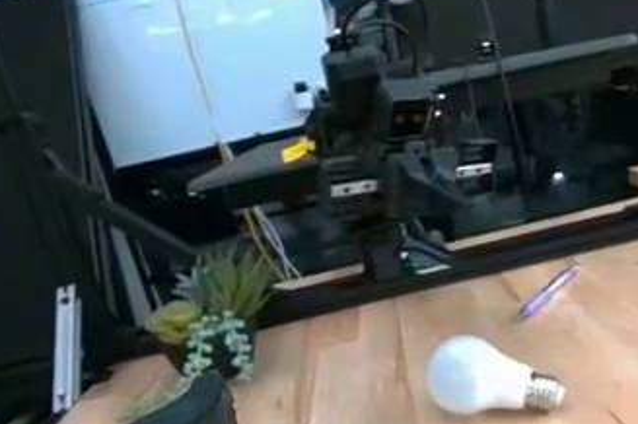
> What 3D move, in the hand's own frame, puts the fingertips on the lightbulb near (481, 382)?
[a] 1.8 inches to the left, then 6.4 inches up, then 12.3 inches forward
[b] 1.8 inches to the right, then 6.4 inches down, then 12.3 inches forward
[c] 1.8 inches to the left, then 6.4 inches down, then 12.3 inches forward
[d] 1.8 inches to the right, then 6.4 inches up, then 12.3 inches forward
b
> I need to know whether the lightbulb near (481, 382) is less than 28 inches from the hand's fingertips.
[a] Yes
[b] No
a
